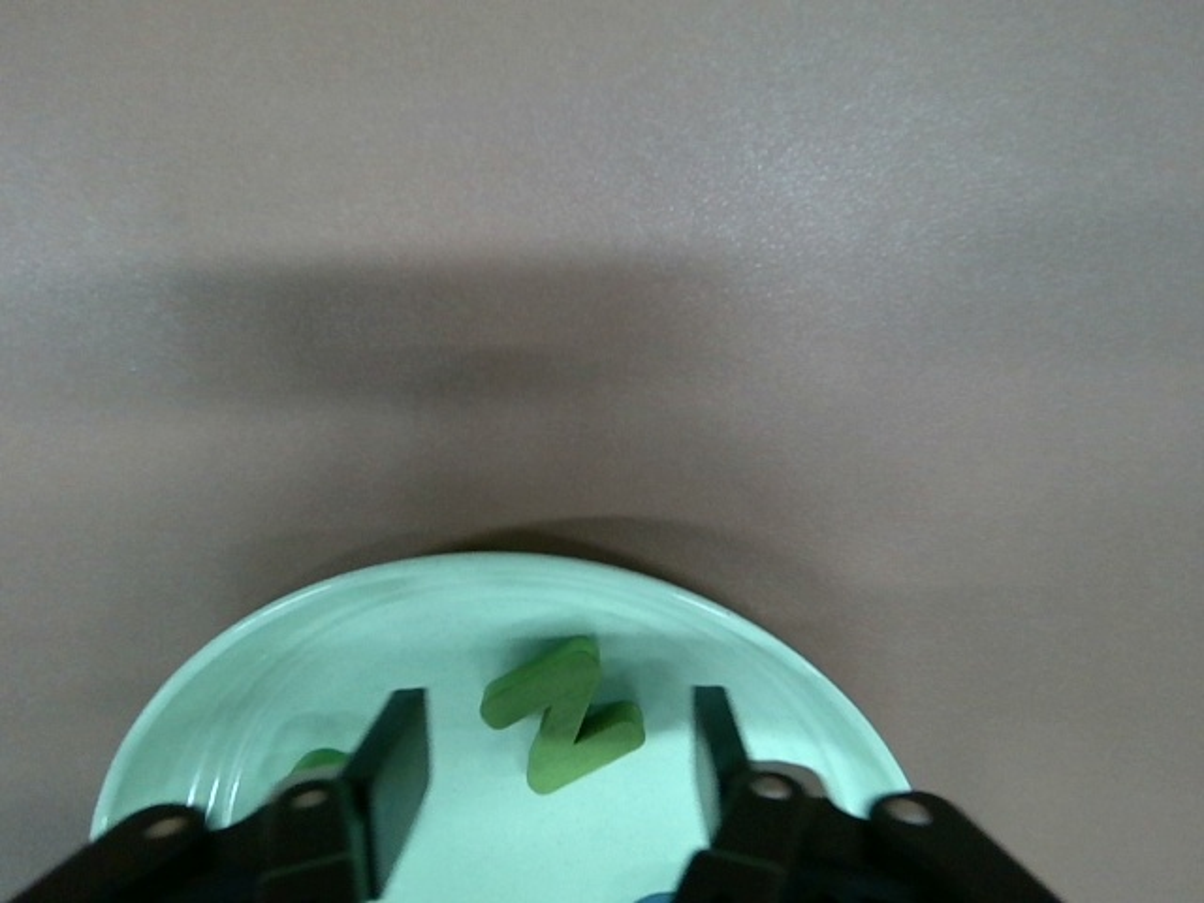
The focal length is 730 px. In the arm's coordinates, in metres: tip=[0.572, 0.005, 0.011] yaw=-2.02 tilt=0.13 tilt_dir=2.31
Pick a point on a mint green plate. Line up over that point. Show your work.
Mint green plate: pixel (294, 681)
Spot straight below the gripper: (560, 707)
Offset right in the picture ≈ -0.063 m
Offset up in the picture ≈ 0.004 m
Picture right, in the arm's axes = (cos(yaw), sin(yaw)) = (cos(-2.02), sin(-2.02)) = (-0.434, -0.901)
Picture up, in the arm's axes = (-sin(yaw), cos(yaw)) = (0.901, -0.434)
Move = offset right * picture right + offset up * picture up = -0.063 * (-0.434, -0.901) + 0.004 * (0.901, -0.434) = (0.031, 0.055) m
Target = tip + move = (0.572, 0.005) + (0.031, 0.055) = (0.603, 0.060) m
Distance to move = sqrt(0.031^2 + 0.055^2) = 0.063 m
Already lined up (within 0.02 m)? 0.063 >= 0.02, so no
